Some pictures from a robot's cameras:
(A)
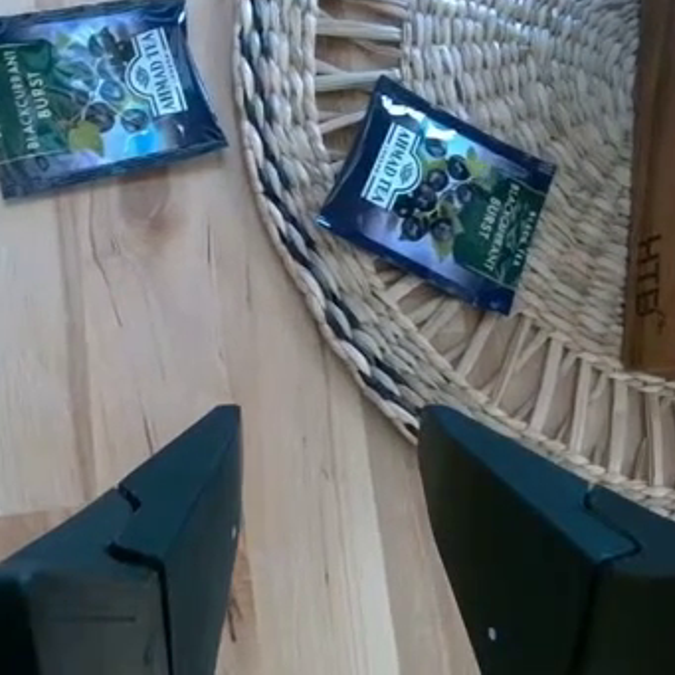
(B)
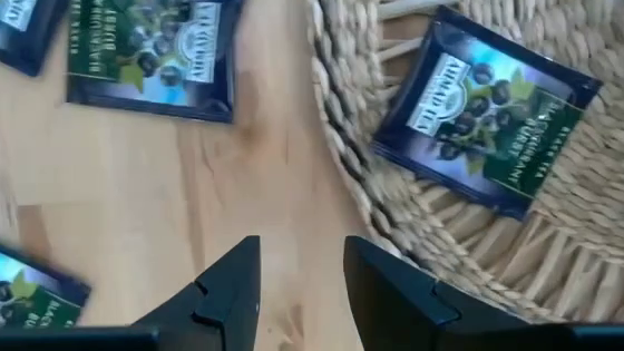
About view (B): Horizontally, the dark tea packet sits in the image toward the right.
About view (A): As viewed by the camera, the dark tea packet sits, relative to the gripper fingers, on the left.
